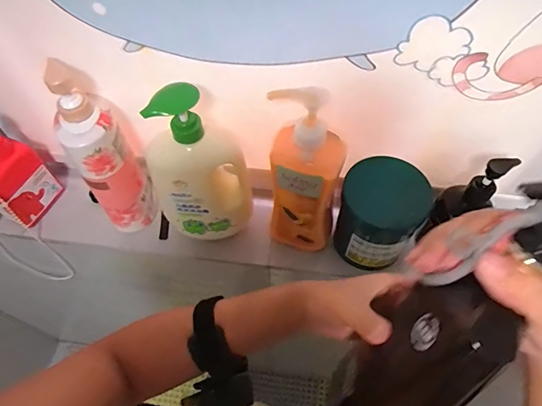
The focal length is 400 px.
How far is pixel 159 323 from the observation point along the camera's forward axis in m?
0.409

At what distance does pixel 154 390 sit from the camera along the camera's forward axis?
0.394m

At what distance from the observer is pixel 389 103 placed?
0.460 m

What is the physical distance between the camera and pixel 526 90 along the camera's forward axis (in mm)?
409

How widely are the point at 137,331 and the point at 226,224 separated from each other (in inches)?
8.00

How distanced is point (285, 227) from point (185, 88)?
9.67 inches

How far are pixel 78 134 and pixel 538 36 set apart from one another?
0.482 meters

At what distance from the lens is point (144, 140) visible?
546 mm

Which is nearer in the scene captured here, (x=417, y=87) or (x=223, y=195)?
(x=417, y=87)

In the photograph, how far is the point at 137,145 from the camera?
542 millimetres

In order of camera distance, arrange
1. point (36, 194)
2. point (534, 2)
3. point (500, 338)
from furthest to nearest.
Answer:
point (36, 194) > point (534, 2) > point (500, 338)

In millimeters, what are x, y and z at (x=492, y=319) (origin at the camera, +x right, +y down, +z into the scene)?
(124, 66, 222)

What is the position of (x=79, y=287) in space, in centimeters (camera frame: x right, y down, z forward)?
(-67.2, 29.6, 139.4)

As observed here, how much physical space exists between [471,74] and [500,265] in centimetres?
25.7

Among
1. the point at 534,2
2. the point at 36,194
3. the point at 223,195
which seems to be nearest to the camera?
the point at 534,2

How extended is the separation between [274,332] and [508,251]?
0.721 ft

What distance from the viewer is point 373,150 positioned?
514mm

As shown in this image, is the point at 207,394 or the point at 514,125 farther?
the point at 514,125

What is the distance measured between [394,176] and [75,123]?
0.401 m

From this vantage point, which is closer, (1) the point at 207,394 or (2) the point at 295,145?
(1) the point at 207,394

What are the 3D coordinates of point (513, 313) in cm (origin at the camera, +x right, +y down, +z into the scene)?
(13.4, 6.1, 21.9)

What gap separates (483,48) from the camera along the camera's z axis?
1.225ft

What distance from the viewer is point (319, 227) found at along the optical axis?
549 mm
